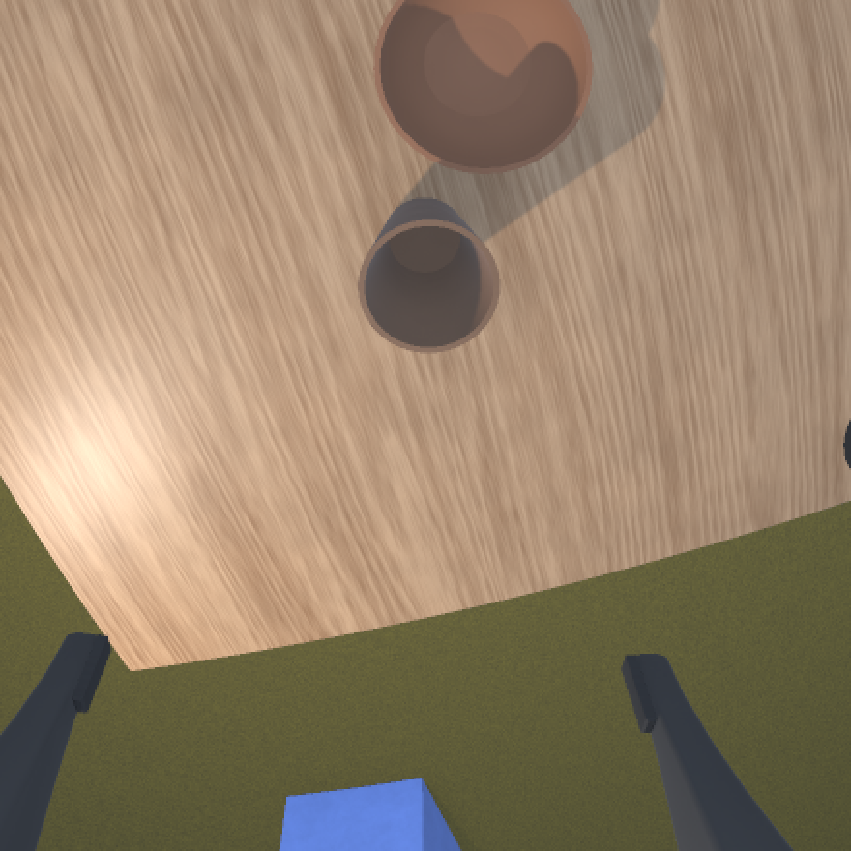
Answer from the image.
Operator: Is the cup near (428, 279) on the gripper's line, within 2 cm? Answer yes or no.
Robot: no
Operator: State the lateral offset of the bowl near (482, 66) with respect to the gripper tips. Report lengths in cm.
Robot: 5.3 cm right
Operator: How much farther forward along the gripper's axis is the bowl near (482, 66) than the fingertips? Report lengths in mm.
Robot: roughly 314 mm
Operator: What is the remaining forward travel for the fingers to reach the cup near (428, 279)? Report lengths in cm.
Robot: roughly 30.8 cm
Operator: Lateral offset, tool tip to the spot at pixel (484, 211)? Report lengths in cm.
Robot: 5.8 cm right
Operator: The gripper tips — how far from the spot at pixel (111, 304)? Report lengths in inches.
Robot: roughly 14.5 in
